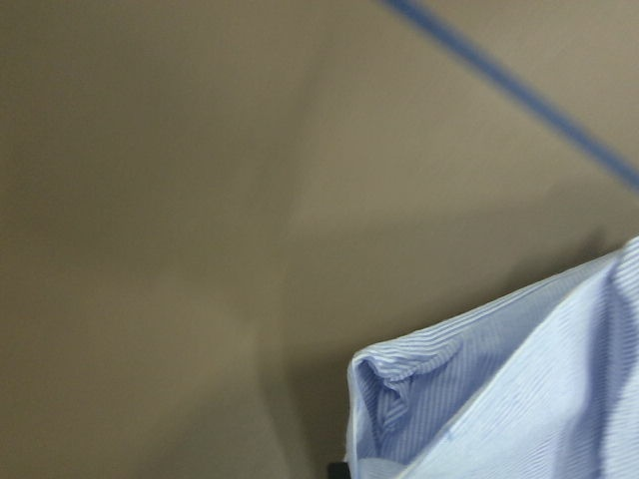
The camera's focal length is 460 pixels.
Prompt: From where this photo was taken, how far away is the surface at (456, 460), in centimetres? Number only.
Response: 19.0

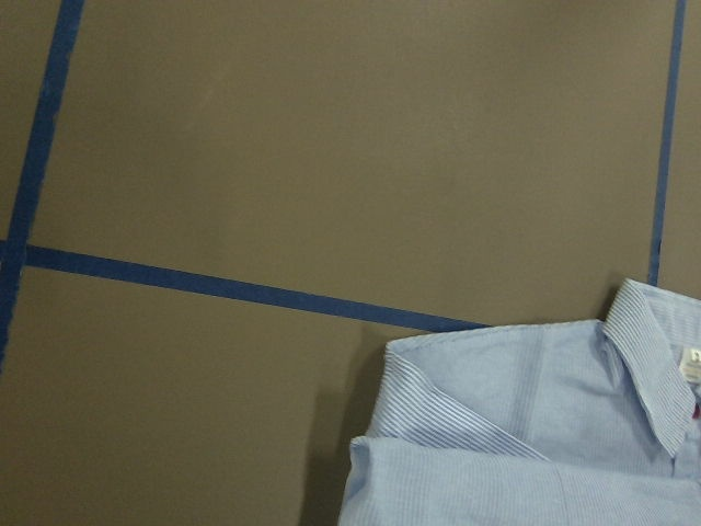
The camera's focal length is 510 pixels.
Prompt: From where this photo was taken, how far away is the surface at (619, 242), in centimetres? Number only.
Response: 35.8

